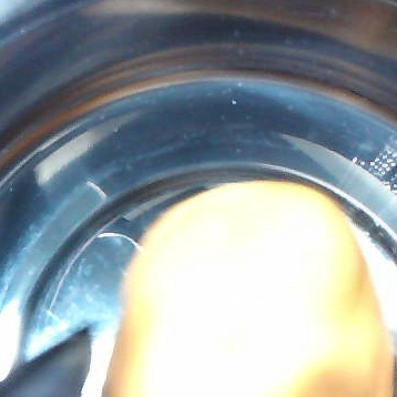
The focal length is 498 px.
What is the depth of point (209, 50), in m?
0.128
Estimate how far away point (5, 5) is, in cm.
10.1
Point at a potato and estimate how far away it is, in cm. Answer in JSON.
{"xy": [245, 354], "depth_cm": 9.3}
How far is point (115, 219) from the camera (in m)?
0.169
